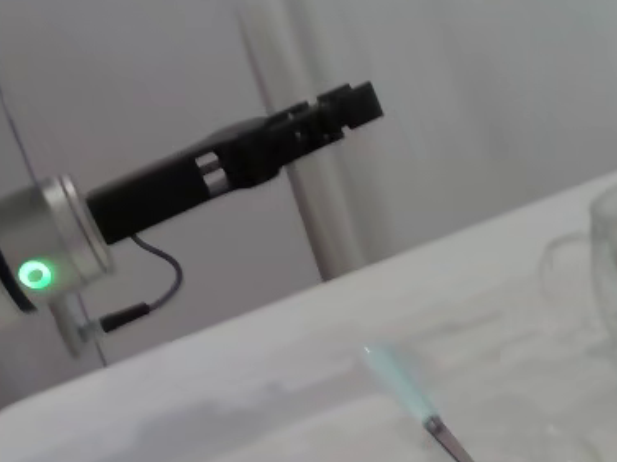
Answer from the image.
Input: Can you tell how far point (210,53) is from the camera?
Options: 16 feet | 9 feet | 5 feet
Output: 5 feet
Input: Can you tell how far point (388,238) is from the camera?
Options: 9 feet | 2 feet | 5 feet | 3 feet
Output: 5 feet
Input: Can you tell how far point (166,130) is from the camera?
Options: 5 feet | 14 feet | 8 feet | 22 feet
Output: 5 feet
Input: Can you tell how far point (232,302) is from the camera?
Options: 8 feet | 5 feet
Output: 5 feet
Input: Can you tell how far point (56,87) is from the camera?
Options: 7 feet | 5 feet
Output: 5 feet
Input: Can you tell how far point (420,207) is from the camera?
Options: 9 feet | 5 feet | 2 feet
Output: 5 feet
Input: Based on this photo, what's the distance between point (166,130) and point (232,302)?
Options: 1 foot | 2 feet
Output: 1 foot
